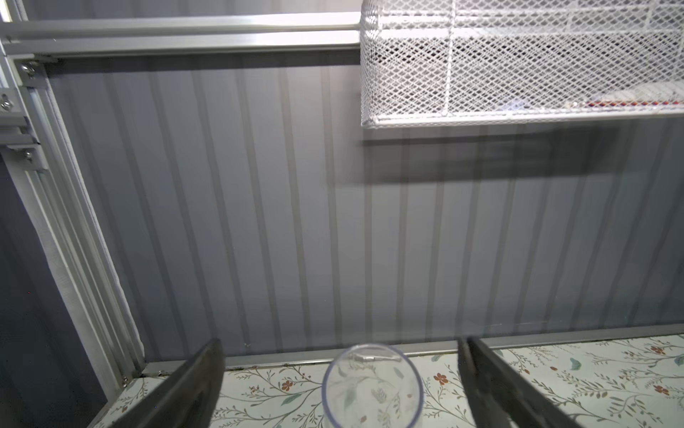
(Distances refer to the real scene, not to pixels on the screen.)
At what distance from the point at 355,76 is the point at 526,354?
1.615ft

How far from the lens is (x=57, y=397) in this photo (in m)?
0.336

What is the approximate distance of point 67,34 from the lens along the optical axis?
28.5 centimetres

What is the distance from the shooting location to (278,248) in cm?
39.2

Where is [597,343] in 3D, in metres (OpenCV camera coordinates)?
(0.439, 0.207, 0.411)

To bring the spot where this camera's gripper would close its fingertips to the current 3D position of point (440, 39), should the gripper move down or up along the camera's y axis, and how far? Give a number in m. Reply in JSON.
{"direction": "up", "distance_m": 0.218}

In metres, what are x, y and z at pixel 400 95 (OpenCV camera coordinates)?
(0.052, -0.100, 0.215)

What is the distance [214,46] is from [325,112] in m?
0.151

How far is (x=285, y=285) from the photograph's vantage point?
0.413 m

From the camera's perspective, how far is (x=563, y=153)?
14.25 inches

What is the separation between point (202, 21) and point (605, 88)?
1.526ft

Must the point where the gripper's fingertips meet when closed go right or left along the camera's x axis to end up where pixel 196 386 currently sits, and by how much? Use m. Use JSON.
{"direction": "left", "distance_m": 0.047}

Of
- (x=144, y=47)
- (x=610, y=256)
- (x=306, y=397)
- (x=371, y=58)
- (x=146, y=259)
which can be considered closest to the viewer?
(x=371, y=58)

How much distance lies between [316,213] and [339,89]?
0.169m

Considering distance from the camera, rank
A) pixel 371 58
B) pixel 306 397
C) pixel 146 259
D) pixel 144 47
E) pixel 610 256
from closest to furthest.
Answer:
pixel 371 58 → pixel 144 47 → pixel 306 397 → pixel 146 259 → pixel 610 256

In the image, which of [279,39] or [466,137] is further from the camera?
[466,137]

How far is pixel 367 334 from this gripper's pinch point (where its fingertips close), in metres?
0.395

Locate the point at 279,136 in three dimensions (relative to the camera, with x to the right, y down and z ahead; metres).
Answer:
(-0.089, -0.104, 0.340)

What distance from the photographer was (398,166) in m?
0.359

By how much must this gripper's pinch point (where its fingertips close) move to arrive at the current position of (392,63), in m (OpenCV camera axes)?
(0.047, -0.179, 0.124)

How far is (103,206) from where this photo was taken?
0.360m

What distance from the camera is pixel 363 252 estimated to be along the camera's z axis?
400 mm

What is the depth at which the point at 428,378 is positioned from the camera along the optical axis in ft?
1.219

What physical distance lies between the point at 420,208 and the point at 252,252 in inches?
10.98

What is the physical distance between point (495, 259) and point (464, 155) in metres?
0.184

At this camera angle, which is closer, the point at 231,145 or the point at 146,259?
the point at 231,145

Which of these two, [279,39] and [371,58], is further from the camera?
[279,39]
